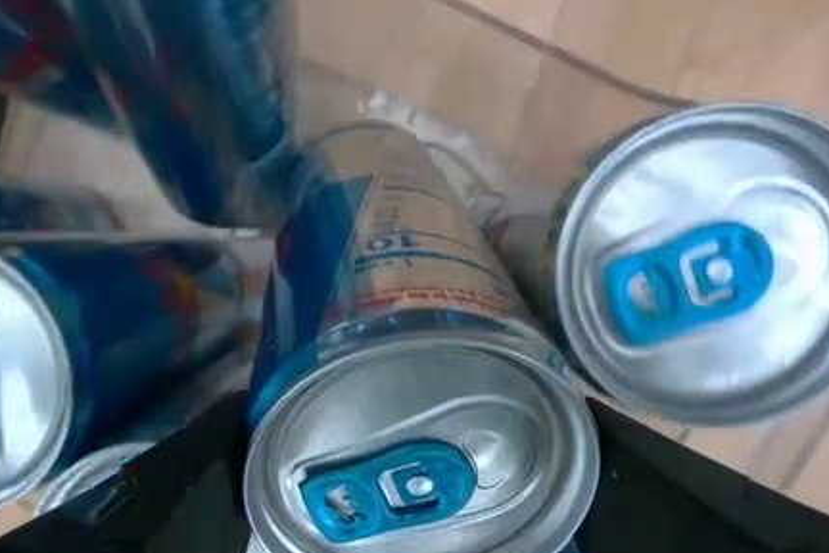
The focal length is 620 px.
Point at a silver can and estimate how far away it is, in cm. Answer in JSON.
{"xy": [714, 262], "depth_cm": 8.6}
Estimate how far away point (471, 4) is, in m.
0.21
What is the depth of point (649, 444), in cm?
8.3
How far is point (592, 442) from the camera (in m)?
0.09
